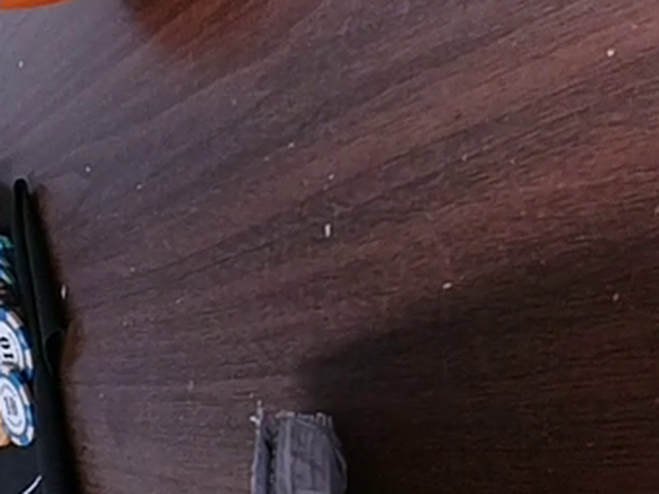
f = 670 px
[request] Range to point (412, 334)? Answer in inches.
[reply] Around 5 in
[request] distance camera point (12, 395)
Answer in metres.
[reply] Around 0.28 m
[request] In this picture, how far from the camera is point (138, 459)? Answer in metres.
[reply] Around 0.21 m
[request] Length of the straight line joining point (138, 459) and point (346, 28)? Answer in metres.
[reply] Around 0.15 m
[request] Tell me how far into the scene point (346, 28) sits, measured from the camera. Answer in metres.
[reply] Around 0.17 m
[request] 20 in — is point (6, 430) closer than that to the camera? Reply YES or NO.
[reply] YES
